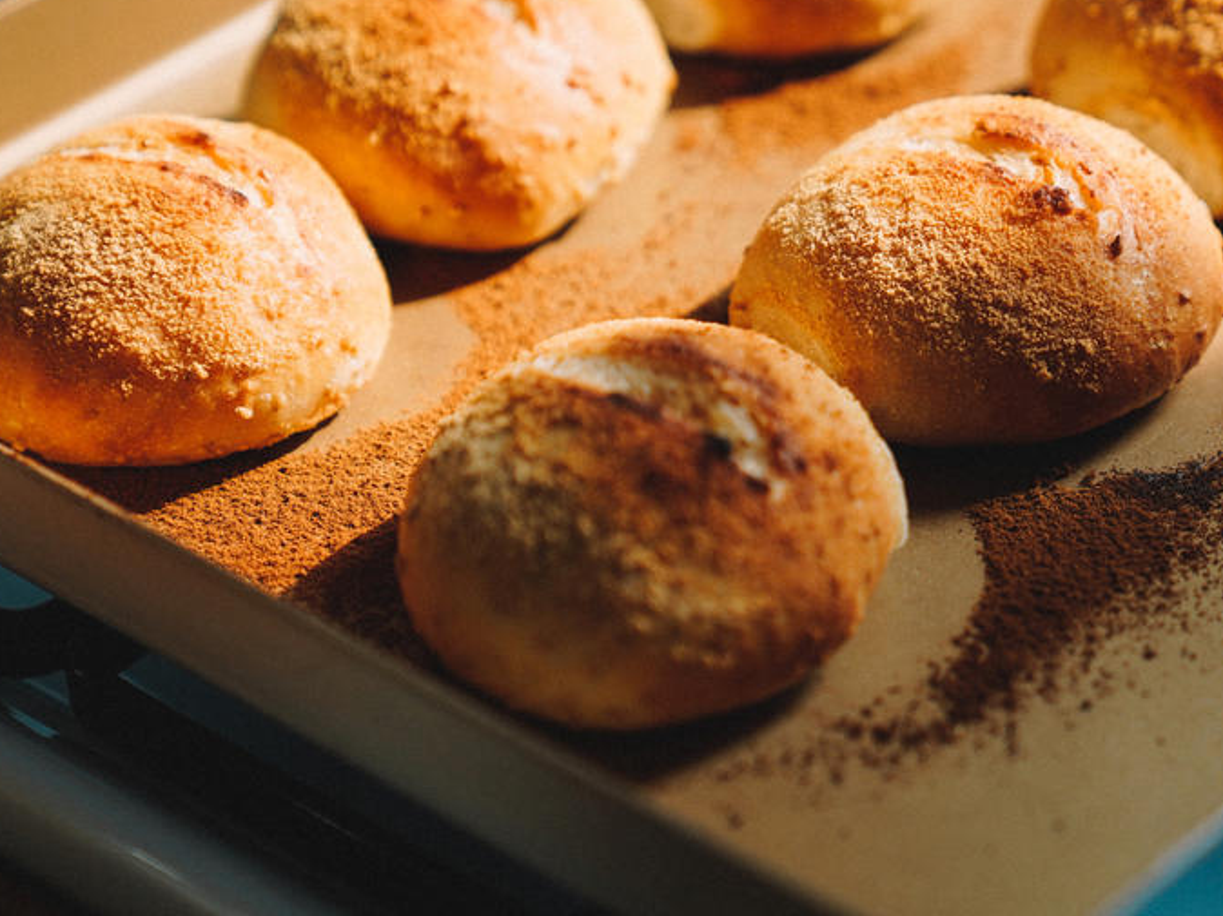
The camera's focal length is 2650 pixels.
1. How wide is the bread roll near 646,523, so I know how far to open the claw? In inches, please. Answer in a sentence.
The bread roll near 646,523 has a width of 3.2 inches.
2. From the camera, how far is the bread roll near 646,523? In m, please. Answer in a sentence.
In camera coordinates, the bread roll near 646,523 has a depth of 0.421 meters.
